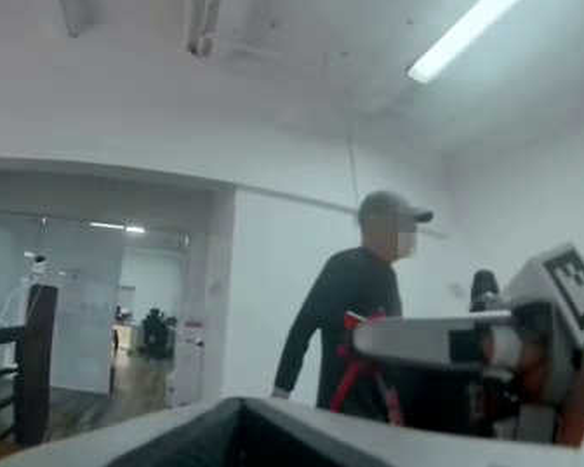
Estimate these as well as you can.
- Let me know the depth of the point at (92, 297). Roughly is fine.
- 3.0 meters
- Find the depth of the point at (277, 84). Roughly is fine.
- 2.5 meters
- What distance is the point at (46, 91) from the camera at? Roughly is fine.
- 1.5 meters
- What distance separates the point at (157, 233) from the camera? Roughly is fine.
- 3.7 meters
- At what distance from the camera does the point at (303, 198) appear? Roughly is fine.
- 2.2 meters
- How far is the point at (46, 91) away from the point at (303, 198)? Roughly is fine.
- 2.4 meters
